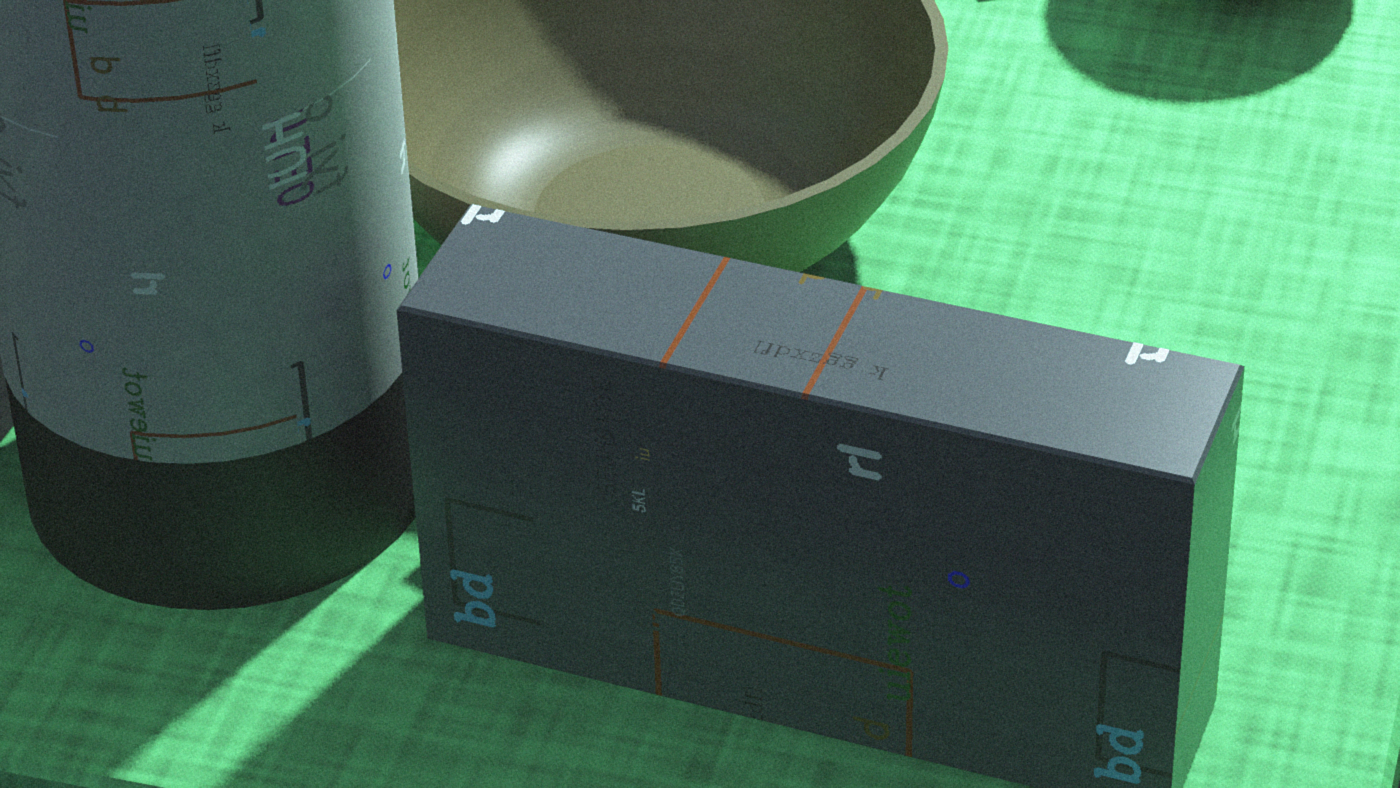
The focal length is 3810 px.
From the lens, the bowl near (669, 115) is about 36.0 inches away.
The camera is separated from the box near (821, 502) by 28.2 inches.
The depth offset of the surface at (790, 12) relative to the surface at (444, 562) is 5.6 inches.
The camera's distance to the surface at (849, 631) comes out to 29.0 inches.
